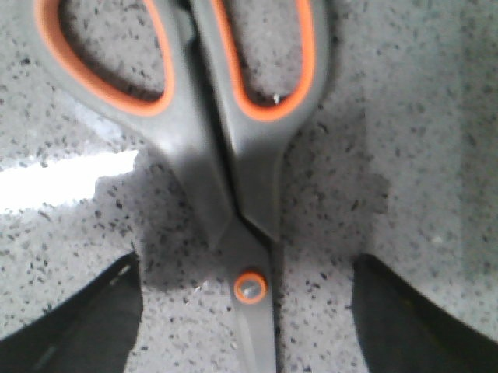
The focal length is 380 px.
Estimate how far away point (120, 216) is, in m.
0.126
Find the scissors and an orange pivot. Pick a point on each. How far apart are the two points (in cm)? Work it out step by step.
Scissors: pixel (226, 155), depth ≈ 11.5 cm
Orange pivot: pixel (250, 287), depth ≈ 12.3 cm
Offset across the image ≈ 4.3 cm
Depth offset = 12.3 − 11.5 = 0.8 cm
Total distance = √(offset across the image² + depth offset²) = √(4.3² + 0.8²) = 4.4 cm
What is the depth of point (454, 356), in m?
0.069
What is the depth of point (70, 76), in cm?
10.5
